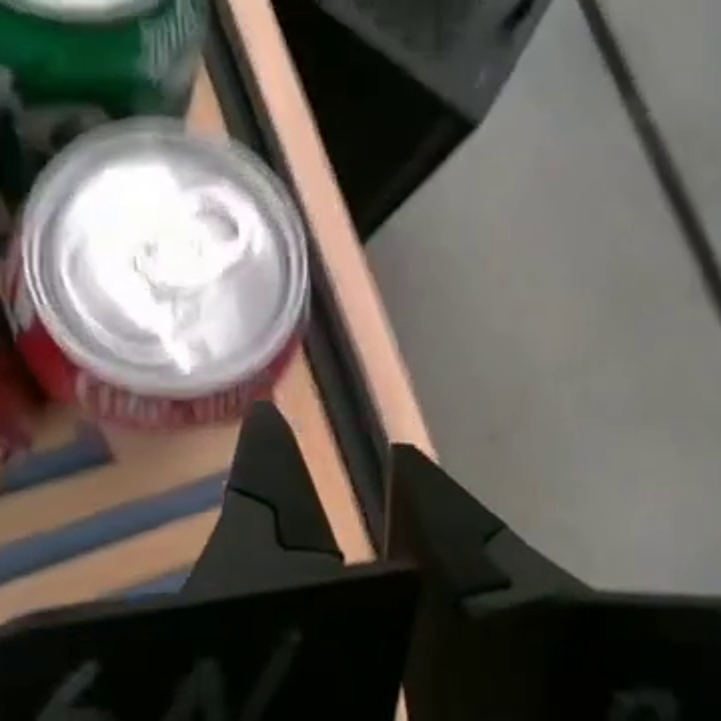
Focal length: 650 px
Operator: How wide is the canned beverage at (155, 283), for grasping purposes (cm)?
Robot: Somewhere near 5.2 centimetres.
